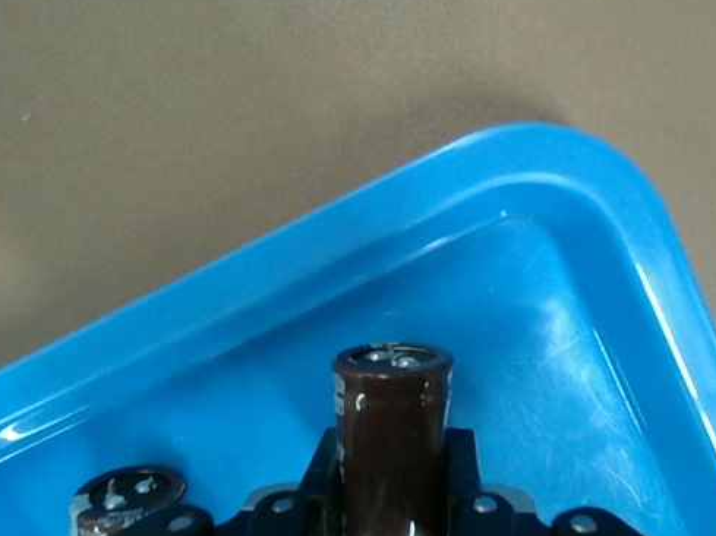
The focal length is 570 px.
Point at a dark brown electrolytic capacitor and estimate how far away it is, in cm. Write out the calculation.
Position in the image: (391, 385)
Edge pixels: (343, 477), (444, 477)
Apparent size = 444 - 343 = 101 px
Actual size: about 2.3 cm
Depth = focal length * actual size / apparent size = 570 * 2.3 / 101 = 13.0 cm
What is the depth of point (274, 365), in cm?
17.1
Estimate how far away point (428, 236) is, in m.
0.151
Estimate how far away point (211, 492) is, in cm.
17.9
